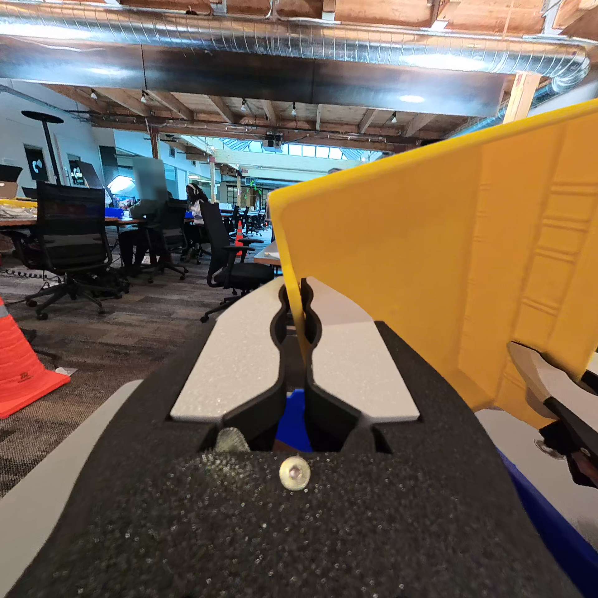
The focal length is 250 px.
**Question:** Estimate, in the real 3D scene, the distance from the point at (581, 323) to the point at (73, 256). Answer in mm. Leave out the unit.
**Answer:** 2797

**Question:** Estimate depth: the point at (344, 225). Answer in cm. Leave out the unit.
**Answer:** 19.3

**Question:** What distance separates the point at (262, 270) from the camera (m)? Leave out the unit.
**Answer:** 2.223

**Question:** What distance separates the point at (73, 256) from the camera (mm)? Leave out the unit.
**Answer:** 2052

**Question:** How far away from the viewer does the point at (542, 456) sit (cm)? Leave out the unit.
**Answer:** 36.8

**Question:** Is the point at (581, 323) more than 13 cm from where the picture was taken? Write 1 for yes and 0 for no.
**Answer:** 1

